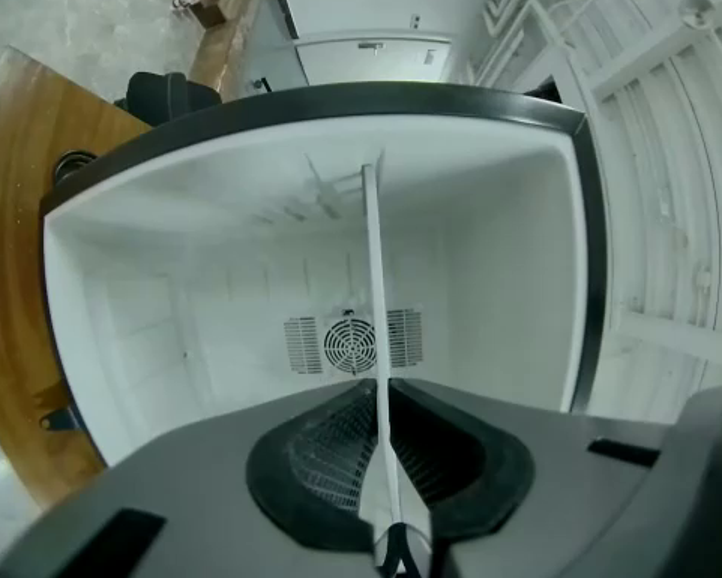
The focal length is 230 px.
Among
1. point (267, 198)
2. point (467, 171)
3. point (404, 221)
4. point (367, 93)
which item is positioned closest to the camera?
point (367, 93)

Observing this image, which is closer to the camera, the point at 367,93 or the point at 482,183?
the point at 367,93

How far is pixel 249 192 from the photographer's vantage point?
0.491 feet

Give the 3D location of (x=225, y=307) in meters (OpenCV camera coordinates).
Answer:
(-0.198, 0.028, 0.310)

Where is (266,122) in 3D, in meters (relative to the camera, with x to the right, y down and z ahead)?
(-0.044, -0.074, 0.084)

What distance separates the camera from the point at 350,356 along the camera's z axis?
12.25 inches

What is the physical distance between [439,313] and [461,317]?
4.0 cm

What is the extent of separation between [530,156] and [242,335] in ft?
1.235

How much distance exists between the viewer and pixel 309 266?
300 mm

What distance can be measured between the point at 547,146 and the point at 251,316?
36.0 centimetres

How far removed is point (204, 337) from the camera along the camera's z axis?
0.314 meters

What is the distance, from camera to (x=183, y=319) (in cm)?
29.6

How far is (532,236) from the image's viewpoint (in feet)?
0.409

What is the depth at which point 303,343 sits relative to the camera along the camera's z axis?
1.028 feet

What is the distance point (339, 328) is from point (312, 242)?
0.121m

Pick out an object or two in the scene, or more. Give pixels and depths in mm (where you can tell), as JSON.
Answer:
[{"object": "shelf", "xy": [374, 269]}, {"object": "round vent grille", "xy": [350, 341], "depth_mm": 308}]

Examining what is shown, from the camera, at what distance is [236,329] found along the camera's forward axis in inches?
12.35

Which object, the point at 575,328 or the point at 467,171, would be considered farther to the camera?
the point at 467,171
